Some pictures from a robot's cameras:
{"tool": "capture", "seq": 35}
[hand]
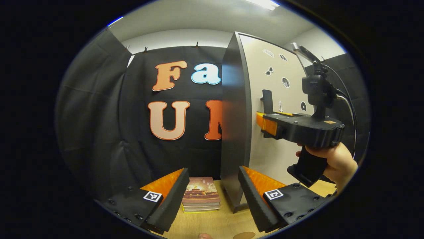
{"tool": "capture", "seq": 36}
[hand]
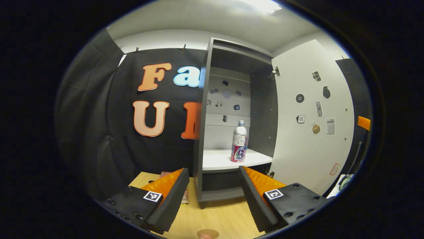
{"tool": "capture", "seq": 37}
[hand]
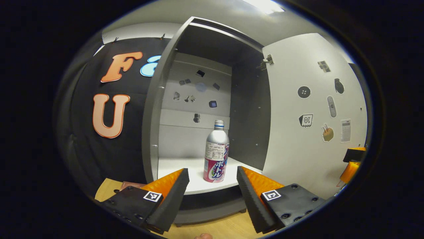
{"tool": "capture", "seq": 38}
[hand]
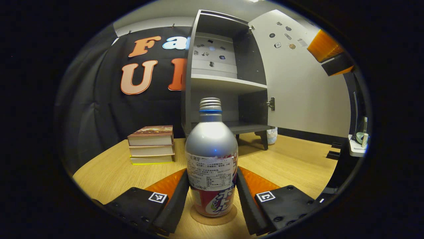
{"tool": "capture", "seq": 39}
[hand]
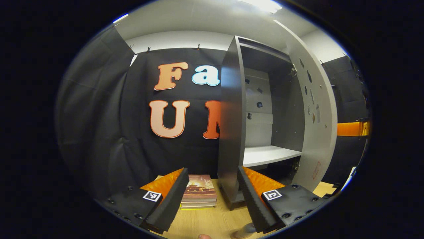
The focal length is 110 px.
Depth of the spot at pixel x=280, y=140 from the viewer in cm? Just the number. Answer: 54.8
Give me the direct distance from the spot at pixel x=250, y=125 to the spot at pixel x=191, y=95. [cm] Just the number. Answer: 47.1
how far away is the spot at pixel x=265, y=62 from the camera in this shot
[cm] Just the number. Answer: 49.4
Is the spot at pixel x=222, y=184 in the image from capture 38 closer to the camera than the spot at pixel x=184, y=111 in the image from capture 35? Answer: Yes
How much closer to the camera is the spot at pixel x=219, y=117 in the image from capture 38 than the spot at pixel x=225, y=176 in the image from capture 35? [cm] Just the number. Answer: 34.7
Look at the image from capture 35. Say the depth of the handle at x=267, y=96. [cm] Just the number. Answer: 25.4
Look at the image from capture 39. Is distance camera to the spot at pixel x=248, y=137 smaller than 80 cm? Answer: Yes
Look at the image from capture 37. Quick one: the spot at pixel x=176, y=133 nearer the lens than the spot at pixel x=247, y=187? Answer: No
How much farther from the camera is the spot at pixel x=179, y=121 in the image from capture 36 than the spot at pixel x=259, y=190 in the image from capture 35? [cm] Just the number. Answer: 64.6
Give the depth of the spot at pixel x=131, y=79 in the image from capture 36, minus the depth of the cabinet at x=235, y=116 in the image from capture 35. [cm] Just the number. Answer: 29.4
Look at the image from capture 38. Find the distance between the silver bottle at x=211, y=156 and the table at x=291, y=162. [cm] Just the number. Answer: 39.9
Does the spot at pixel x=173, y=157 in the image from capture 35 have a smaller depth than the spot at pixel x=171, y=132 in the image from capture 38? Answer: No
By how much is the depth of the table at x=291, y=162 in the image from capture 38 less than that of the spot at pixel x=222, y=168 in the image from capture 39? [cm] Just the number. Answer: 19.6
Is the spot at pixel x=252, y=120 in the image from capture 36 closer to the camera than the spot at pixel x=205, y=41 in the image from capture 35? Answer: Yes
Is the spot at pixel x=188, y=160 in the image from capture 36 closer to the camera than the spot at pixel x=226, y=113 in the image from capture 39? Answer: No
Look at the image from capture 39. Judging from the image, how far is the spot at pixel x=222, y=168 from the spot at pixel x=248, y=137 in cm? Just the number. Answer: 26.7
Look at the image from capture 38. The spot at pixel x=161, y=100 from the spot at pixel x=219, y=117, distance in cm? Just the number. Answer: 65.5
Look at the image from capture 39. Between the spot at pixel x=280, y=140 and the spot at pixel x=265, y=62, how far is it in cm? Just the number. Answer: 55.3
